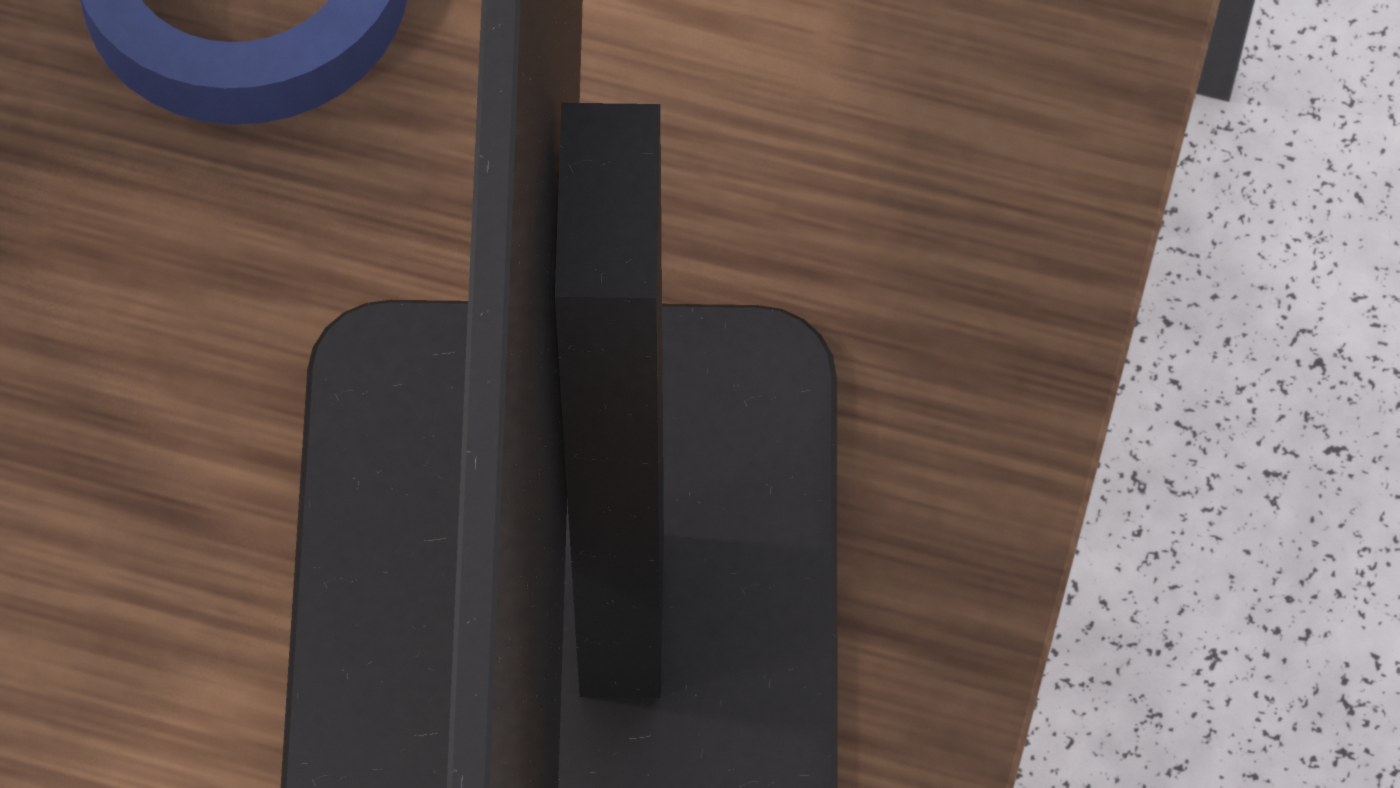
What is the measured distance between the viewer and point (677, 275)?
1.285 meters

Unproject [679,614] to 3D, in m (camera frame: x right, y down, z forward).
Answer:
(-0.006, 0.069, 1.222)

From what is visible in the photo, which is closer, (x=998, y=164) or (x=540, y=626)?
(x=540, y=626)

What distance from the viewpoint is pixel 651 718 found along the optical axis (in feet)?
3.960

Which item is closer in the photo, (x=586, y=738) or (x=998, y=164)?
(x=586, y=738)

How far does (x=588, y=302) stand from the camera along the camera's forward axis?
96.9cm

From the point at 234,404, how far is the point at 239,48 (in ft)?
0.397

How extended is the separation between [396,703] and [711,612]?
0.334 feet

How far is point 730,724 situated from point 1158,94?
271 millimetres

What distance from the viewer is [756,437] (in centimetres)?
124.9

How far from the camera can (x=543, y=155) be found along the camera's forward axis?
92.4 centimetres

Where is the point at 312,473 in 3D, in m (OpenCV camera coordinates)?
(-0.123, 0.025, 1.242)

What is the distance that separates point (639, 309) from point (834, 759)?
0.272 metres

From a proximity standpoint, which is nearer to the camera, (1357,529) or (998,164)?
(998,164)

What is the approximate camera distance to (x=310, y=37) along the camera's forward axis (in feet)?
4.251

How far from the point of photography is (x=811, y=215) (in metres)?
1.295

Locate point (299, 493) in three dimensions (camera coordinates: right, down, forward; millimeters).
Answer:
(-127, 31, 1241)

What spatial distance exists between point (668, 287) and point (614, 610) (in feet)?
0.552

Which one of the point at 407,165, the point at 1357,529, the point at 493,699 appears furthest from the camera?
the point at 1357,529

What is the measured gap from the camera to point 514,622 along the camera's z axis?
0.815m

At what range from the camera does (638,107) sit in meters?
0.990

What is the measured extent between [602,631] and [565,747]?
0.057m

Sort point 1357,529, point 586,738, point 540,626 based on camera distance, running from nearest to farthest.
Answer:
point 540,626 < point 586,738 < point 1357,529
